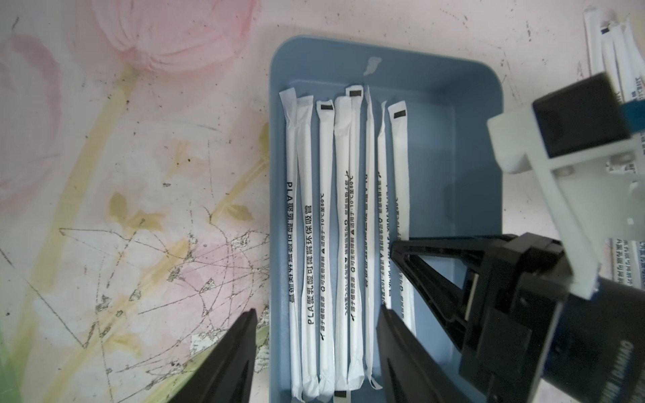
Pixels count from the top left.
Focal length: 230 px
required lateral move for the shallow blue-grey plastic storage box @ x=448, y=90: right
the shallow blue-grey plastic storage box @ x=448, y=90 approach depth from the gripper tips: 16.5 centimeters
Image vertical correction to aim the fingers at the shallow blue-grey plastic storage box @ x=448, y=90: up
